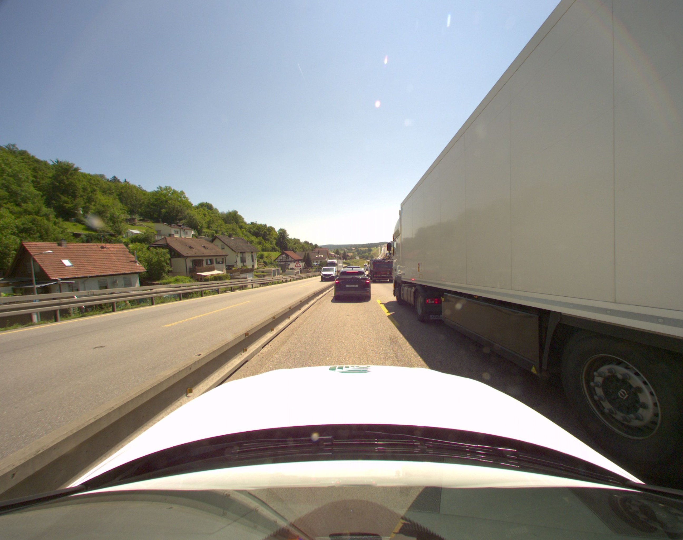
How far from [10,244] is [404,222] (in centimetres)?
4939

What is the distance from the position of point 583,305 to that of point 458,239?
8.41ft

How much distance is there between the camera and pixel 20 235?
114 feet

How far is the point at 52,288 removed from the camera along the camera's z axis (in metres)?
30.6

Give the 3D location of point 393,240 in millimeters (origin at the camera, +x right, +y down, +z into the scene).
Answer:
(2207, -1304, 11868)

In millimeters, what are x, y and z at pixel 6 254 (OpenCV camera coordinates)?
(-42871, -1708, 32245)

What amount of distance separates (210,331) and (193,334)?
0.39 metres

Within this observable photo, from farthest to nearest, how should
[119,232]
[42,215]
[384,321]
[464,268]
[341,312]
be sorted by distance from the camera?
[119,232] > [42,215] > [341,312] > [384,321] > [464,268]

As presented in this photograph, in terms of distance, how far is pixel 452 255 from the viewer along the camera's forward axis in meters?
4.90

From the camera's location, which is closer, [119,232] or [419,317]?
[419,317]

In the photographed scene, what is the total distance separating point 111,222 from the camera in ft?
217

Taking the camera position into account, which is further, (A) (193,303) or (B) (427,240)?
(A) (193,303)

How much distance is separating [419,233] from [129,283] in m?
46.4

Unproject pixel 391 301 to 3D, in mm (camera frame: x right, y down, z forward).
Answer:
(2117, 1531, 11953)

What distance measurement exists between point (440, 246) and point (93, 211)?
91036 mm

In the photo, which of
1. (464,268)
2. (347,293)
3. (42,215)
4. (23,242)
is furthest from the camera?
(42,215)

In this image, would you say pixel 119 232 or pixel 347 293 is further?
pixel 119 232

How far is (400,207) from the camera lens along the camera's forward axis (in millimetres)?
9960

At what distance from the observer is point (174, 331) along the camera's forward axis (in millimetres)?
6649

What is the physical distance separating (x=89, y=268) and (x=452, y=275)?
1807 inches

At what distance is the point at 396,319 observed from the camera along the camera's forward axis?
764 cm

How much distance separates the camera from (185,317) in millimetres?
8511

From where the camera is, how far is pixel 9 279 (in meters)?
30.9
